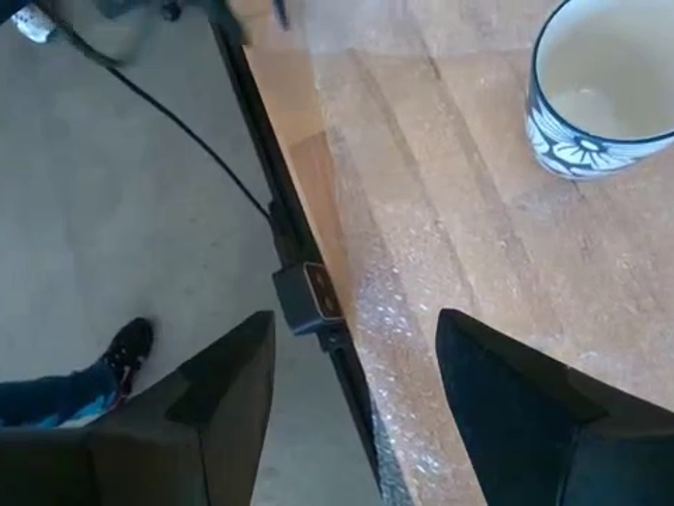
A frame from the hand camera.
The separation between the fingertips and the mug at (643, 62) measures 234 mm.
